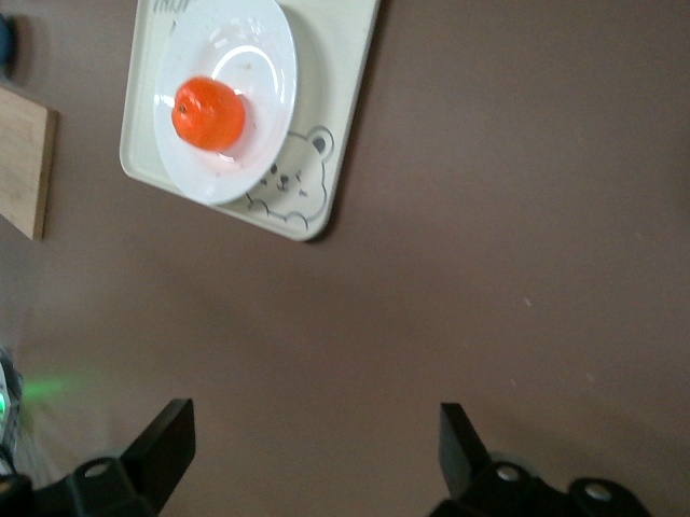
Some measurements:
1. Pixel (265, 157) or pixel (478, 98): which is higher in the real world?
Pixel (265, 157) is higher.
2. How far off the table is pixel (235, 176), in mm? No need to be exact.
It's 19 millimeters up.
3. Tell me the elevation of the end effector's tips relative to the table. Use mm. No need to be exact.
The tips are 195 millimeters up.
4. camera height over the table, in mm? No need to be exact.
The camera is at 322 millimeters.
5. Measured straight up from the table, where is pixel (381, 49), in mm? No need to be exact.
Its height is 0 millimeters.
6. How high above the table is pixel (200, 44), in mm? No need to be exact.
Its height is 19 millimeters.
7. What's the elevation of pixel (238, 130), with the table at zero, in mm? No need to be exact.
Its height is 23 millimeters.
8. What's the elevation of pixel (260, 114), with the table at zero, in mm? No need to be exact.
It's 19 millimeters up.
